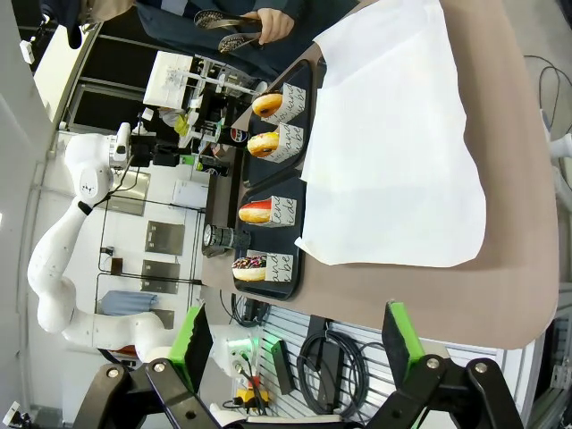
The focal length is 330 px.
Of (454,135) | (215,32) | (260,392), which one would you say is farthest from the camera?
(260,392)

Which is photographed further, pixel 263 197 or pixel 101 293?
pixel 101 293

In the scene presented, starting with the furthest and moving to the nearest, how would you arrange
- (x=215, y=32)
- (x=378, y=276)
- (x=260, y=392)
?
(x=260, y=392) > (x=215, y=32) > (x=378, y=276)

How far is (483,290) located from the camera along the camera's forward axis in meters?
0.291

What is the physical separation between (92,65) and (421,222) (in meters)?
3.567

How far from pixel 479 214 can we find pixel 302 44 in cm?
66.8

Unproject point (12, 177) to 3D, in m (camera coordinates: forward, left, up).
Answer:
(1.913, 2.110, 0.370)

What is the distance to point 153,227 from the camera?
344.6 centimetres

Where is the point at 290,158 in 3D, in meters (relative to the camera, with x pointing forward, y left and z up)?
(0.686, -0.021, 0.141)

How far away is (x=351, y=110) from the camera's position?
481 mm

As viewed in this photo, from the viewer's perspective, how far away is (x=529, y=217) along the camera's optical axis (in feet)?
0.832

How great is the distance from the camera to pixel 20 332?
92.41 inches

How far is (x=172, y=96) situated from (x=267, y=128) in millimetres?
2239

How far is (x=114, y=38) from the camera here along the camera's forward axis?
2.804m

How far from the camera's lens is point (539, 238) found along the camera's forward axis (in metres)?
0.241

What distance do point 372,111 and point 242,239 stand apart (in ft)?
1.551

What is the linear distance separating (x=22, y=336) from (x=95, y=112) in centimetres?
241.8

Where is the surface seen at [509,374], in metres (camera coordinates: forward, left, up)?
(0.313, -0.293, -0.193)

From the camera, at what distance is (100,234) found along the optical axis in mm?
3107

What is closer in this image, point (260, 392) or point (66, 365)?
point (260, 392)

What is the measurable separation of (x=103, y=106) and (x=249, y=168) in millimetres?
2846

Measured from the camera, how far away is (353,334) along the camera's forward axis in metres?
0.642
